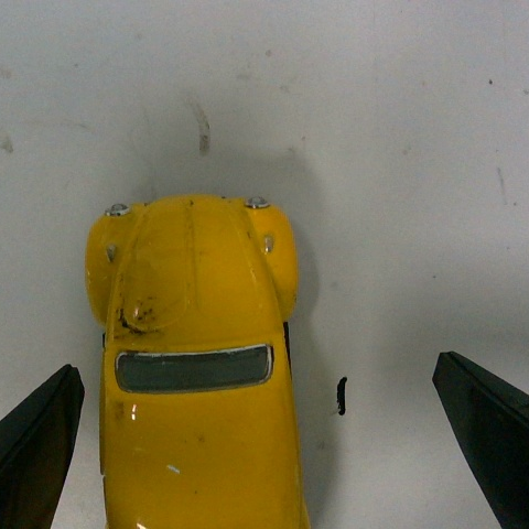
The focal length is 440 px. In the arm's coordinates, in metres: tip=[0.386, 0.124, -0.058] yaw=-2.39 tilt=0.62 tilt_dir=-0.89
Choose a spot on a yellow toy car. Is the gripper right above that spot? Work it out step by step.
Yellow toy car: pixel (193, 272)
Where the gripper would land: (238, 368)
Offset right in the picture ≈ -0.011 m
Offset up in the picture ≈ 0.020 m
Picture right, in the arm's axes = (cos(yaw), sin(yaw)) = (cos(-2.39), sin(-2.39)) = (-0.731, -0.683)
Picture up, in the arm's axes = (-sin(yaw), cos(yaw)) = (0.683, -0.731)
Move = offset right * picture right + offset up * picture up = -0.011 * (-0.731, -0.683) + 0.020 * (0.683, -0.731) = (0.022, -0.007) m
Goal = tip + move = (0.386, 0.124) + (0.022, -0.007) = (0.408, 0.117) m
Length of the move = sqrt(0.022^2 + (-0.007)^2) = 0.023 m
Lined up (within 0.02 m)? 0.023 >= 0.02, so no
